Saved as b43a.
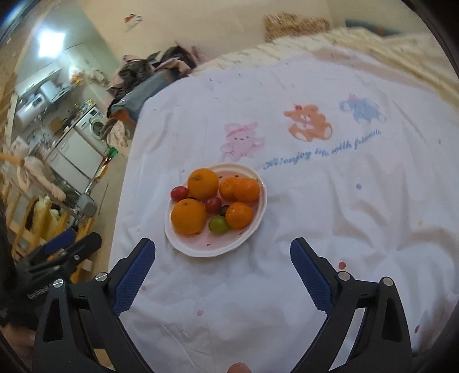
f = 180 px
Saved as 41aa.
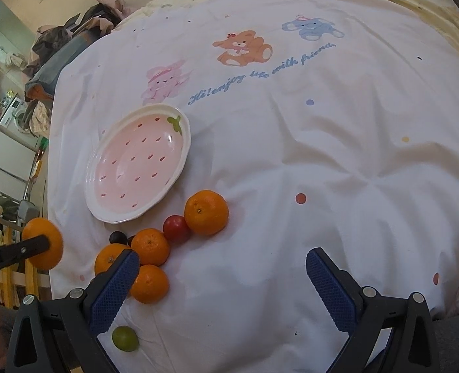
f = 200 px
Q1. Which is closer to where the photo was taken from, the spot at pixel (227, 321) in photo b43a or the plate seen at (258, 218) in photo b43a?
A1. spot at pixel (227, 321) in photo b43a

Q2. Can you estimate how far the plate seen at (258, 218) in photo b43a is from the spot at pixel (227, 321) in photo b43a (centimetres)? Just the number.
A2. 15.8

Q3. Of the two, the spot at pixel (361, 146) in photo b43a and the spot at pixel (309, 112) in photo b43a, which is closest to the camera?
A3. spot at pixel (361, 146) in photo b43a

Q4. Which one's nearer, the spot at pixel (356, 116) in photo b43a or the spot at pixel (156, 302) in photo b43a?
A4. spot at pixel (156, 302) in photo b43a

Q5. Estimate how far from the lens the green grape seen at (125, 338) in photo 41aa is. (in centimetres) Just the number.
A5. 15.0

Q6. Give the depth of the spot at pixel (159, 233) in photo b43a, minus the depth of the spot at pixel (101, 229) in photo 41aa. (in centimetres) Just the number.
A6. 7.8

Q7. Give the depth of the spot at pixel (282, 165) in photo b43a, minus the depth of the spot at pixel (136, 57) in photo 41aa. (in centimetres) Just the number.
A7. -10.9

